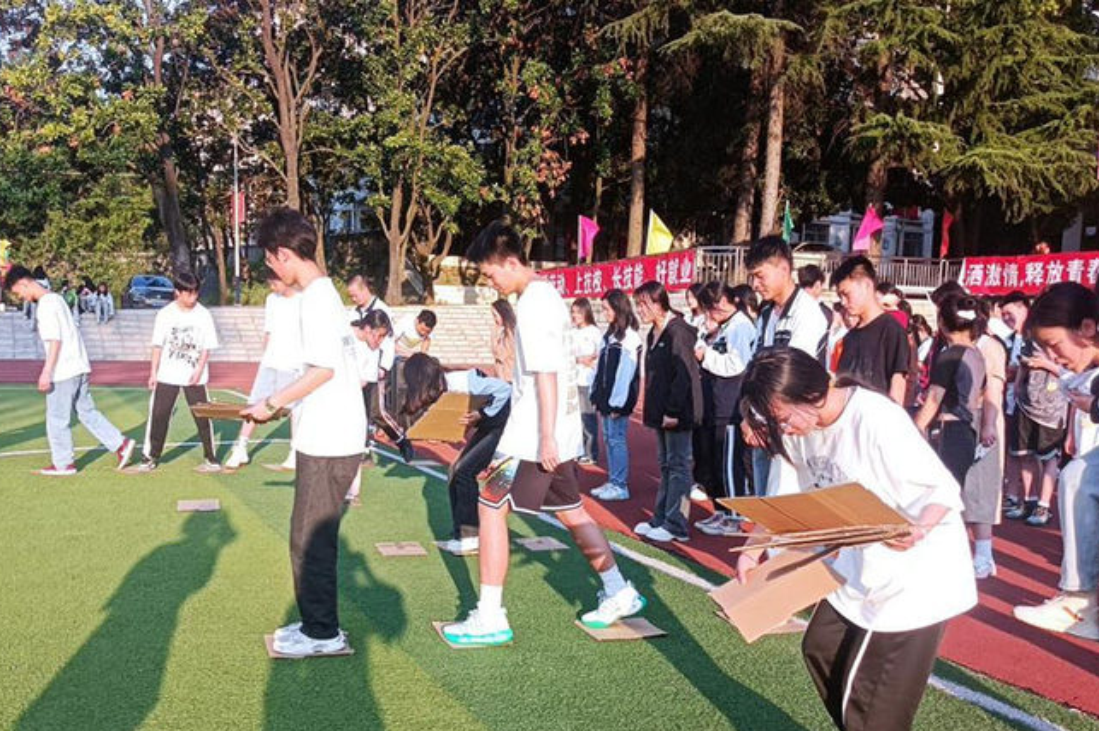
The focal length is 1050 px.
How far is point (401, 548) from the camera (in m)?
7.121
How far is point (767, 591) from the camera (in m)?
3.057
